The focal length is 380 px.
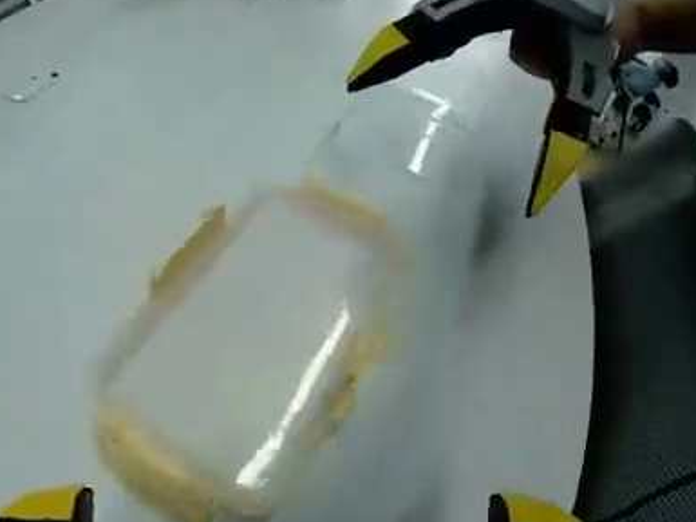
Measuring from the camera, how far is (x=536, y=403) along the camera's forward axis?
0.204m

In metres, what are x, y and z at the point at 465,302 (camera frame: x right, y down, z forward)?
(0.075, 0.024, 0.234)

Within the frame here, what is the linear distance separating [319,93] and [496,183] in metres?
0.184

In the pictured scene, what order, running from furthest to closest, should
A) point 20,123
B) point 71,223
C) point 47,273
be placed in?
point 20,123 → point 71,223 → point 47,273

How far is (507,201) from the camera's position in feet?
1.029

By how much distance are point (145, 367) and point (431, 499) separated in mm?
156

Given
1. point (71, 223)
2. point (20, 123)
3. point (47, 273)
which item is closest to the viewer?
point (47, 273)

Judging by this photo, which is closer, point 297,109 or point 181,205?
point 181,205

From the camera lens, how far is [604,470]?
0.188m

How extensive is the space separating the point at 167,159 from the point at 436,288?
0.206 m

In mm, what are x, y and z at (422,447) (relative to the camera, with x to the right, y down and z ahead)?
(40, 91, 173)

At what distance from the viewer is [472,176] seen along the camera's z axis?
0.321 metres

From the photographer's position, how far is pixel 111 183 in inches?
8.95

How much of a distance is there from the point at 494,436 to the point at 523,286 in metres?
0.115

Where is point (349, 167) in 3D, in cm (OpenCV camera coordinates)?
(0.2, -7.1, 28.4)

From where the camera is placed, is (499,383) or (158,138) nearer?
(499,383)

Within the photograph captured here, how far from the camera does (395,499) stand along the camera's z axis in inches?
6.08

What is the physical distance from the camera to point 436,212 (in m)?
0.277

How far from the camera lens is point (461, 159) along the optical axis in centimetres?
33.2

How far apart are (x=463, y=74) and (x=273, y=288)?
17.69 inches

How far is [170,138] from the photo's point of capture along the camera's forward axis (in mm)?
266

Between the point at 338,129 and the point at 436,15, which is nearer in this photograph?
the point at 436,15
